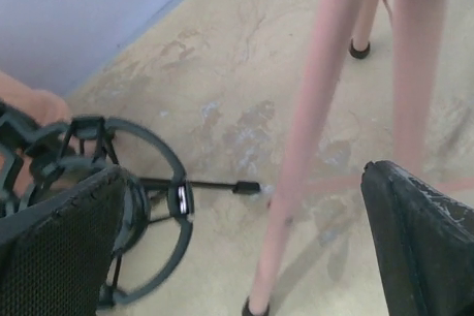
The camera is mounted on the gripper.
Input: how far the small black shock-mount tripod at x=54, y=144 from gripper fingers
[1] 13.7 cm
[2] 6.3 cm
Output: 1
